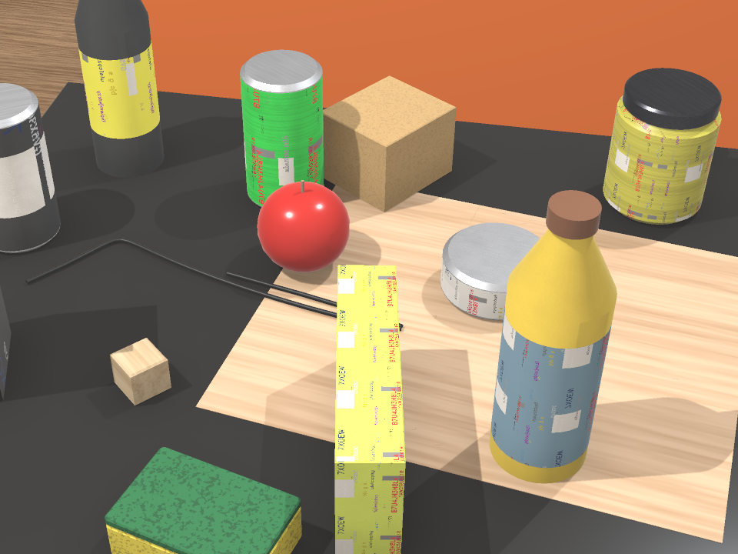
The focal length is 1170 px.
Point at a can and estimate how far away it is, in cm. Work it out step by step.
Position in the image: (281, 121)
Opposite edges: (244, 129), (322, 125)
Span in pixels = sqrt((322 - 244)**2 + (129 - 125)**2) = 78 px
Actual span ~ 6.4 cm
Distance from the camera = focal length * actual span / span in pixels = 1170 * 6.4 / 78 = 96.0 cm
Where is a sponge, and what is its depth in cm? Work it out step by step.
Position in the image: (201, 512)
Opposite edges: (118, 500), (300, 500)
Span in pixels = 300 - 118 = 182 px
Actual span ~ 10.9 cm
Distance from the camera = focal length * actual span / span in pixels = 1170 * 10.9 / 182 = 70.1 cm
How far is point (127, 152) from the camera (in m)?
1.007
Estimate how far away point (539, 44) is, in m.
1.192
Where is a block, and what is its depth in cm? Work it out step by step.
Position in the image: (141, 371)
Opposite edges: (128, 345), (153, 396)
Span in pixels = sqrt((153 - 128)**2 + (396 - 345)**2) = 57 px
Actual span ~ 3.9 cm
Distance from the camera = focal length * actual span / span in pixels = 1170 * 3.9 / 57 = 80.1 cm
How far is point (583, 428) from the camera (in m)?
0.735
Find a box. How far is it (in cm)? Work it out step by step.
Position in the image: (387, 142)
Opposite edges: (325, 178), (447, 103)
Span in pixels = sqrt((447 - 325)**2 + (178 - 103)**2) = 143 px
Actual span ~ 12.4 cm
Distance from the camera = focal length * actual span / span in pixels = 1170 * 12.4 / 143 = 101.5 cm
